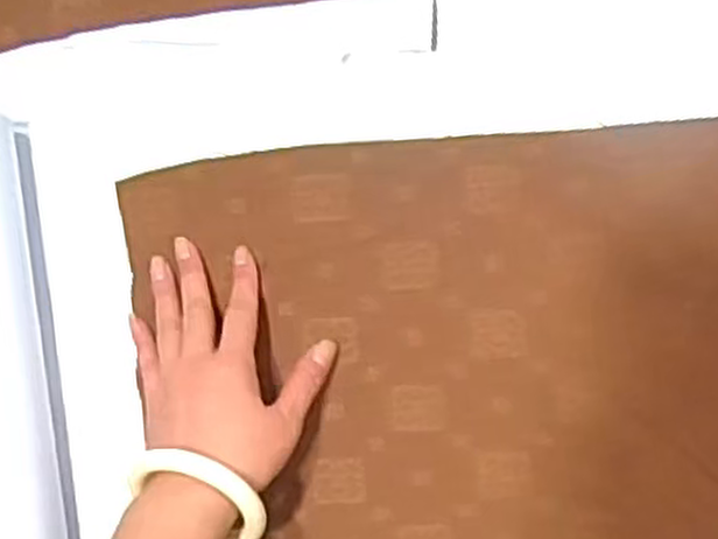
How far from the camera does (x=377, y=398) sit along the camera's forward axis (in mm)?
557

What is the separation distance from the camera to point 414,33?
1.868 feet

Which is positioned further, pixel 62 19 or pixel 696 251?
pixel 62 19

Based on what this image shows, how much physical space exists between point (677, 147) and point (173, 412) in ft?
1.125

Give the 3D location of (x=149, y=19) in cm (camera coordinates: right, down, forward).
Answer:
(-12.5, -15.1, 59.6)

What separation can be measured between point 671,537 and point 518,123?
0.286 metres

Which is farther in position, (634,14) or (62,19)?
(62,19)

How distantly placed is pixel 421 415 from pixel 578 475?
110mm

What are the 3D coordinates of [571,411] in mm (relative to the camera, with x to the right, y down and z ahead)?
(137, 90, 541)

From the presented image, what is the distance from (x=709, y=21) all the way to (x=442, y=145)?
18.3 centimetres

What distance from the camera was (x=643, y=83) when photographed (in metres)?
0.552

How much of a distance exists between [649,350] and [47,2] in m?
0.435

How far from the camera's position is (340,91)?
57.7 cm

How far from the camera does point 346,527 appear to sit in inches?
21.90

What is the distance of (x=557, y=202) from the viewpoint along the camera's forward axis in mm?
544

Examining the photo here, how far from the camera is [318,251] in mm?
569

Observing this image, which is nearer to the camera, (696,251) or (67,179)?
(696,251)

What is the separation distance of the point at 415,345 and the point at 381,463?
0.080 m

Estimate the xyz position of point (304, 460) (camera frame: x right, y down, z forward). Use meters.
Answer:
(-0.034, 0.123, 0.561)

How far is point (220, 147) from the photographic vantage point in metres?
0.588

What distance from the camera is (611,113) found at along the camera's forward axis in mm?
556
